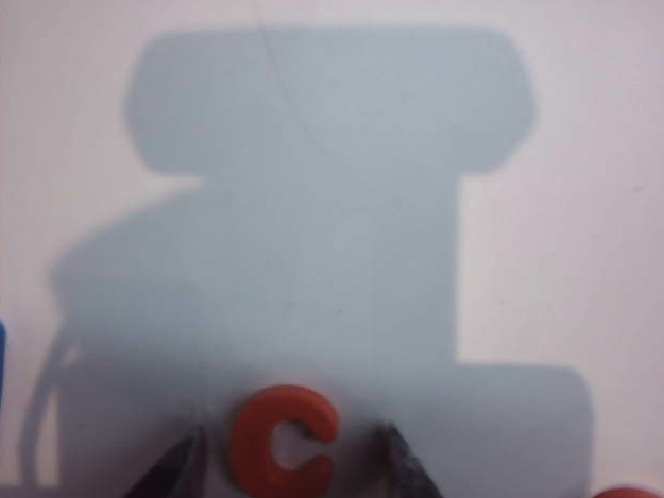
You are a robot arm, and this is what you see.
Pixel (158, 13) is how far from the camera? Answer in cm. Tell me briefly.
The depth of pixel (158, 13) is 9.5 cm.

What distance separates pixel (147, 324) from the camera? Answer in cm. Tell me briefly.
From the viewpoint of this photo, pixel (147, 324) is 9.9 cm away.

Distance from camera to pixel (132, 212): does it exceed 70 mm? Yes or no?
Yes.

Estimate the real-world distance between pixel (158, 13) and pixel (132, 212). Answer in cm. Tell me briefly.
The real-world distance between pixel (158, 13) and pixel (132, 212) is approximately 3.9 cm.

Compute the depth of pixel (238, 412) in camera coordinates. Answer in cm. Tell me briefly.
The distance between the lens and pixel (238, 412) is 10.0 cm.

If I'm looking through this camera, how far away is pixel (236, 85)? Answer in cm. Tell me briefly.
Along the camera's viewing axis, pixel (236, 85) is 9.6 cm out.

